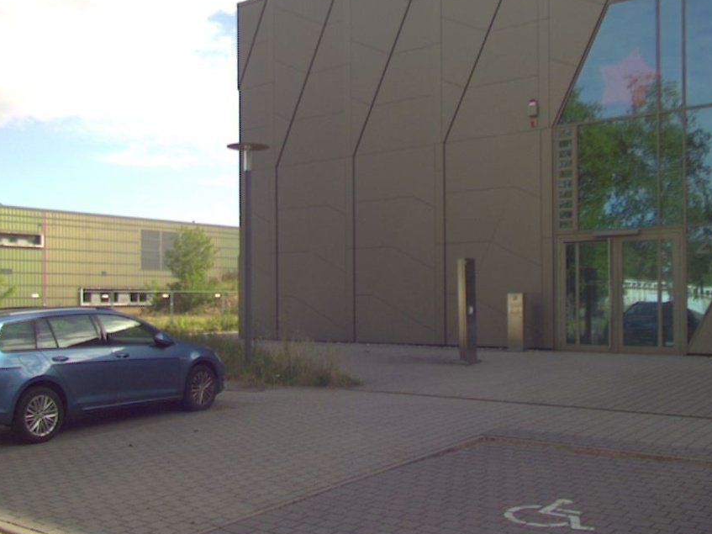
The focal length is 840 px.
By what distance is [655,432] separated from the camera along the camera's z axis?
908 centimetres

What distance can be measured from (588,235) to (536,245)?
1.16 meters

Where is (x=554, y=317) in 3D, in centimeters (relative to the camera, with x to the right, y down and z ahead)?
(439, 110, 1919)

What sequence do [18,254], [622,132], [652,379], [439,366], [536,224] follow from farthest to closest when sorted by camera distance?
1. [18,254]
2. [622,132]
3. [536,224]
4. [439,366]
5. [652,379]

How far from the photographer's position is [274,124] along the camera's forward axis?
24.2 meters

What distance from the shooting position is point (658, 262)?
59.2 feet

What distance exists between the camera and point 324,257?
2297 cm

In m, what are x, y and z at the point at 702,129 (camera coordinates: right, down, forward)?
(16.63, -6.44, 42.48)

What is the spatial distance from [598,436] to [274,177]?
53.9 feet

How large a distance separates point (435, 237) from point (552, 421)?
1139 cm

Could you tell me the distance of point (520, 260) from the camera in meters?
19.7

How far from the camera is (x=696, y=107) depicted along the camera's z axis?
57.8ft

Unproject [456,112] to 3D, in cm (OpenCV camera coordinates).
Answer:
(239, -364, 2074)

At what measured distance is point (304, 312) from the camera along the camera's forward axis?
76.4 ft

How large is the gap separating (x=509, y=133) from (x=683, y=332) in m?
5.76

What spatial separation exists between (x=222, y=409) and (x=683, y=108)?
38.8 feet

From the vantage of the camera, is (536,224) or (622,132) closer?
(536,224)

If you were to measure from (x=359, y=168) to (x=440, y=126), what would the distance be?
2.55 m

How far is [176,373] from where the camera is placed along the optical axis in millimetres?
10826

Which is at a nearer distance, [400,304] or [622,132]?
[400,304]

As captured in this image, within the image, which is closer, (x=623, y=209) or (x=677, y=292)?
(x=677, y=292)

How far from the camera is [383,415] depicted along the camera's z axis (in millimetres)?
10385

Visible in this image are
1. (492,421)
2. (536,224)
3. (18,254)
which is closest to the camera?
(492,421)
